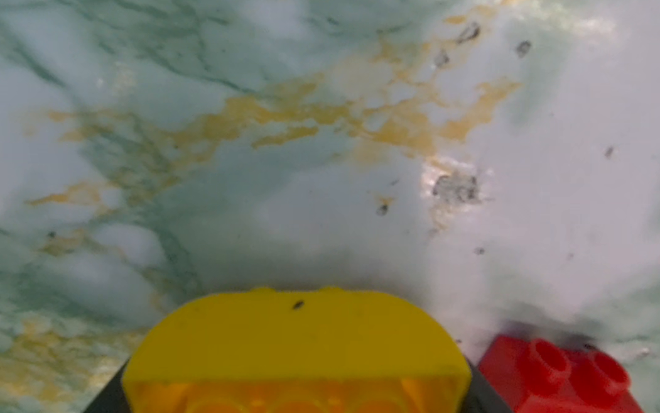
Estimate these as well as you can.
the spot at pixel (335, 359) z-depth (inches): 3
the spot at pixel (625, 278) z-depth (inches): 4
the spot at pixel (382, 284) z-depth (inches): 4
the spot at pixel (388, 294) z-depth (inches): 4
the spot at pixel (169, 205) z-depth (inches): 3
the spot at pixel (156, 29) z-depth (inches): 3
